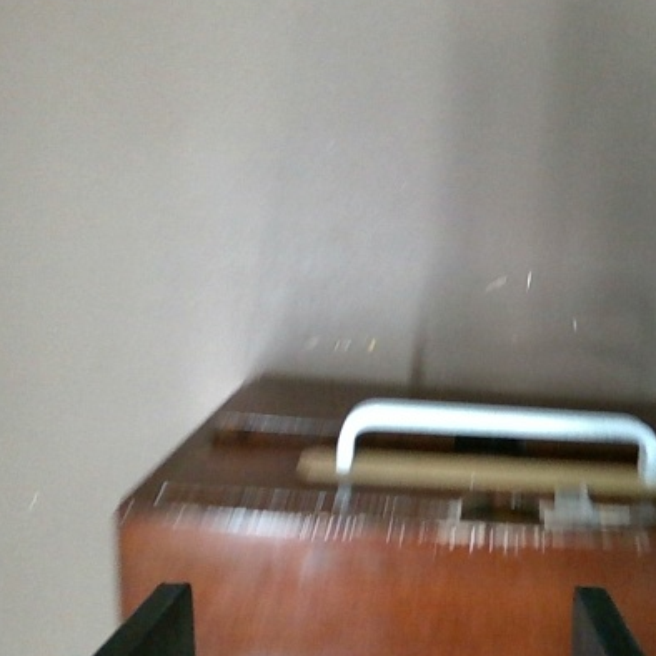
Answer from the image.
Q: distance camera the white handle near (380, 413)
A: Approximately 13 inches.
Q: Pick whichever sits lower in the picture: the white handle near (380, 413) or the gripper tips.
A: The gripper tips.
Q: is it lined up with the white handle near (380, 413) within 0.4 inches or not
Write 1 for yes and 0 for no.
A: 0
